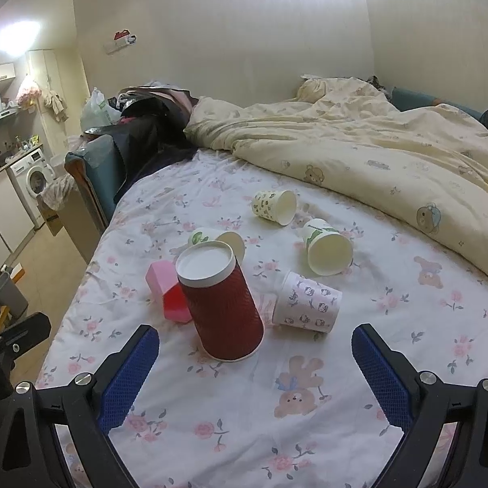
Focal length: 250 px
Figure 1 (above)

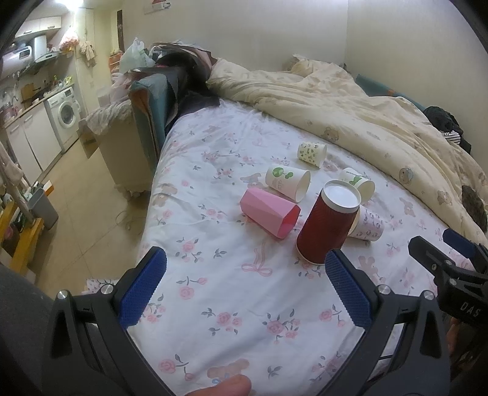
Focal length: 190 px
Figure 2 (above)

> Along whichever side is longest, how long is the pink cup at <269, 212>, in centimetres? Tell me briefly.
Around 10.5 cm long.
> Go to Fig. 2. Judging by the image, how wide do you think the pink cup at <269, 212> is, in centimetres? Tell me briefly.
It's about 5.9 cm across.
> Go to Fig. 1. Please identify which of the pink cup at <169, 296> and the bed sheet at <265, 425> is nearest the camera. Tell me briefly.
The closer one is the bed sheet.
